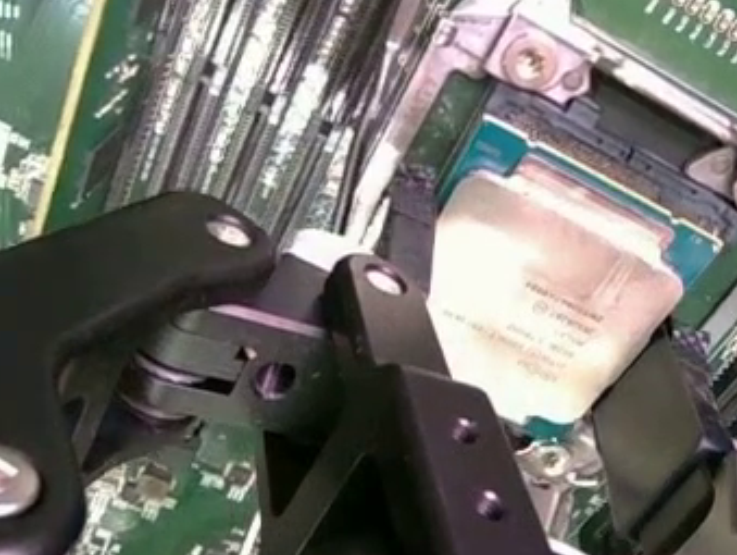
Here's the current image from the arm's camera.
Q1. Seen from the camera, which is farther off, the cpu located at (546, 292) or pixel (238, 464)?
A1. Pixel (238, 464) sits farther back.

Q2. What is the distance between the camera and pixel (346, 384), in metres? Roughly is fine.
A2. Depth: 0.10 m.

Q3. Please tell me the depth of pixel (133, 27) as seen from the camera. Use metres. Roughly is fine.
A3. 0.13 m or so.

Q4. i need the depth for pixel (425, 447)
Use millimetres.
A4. 79 mm from the camera.

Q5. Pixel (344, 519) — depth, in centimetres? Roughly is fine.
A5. It's 9 cm away.

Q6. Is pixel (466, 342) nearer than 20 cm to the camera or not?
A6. yes

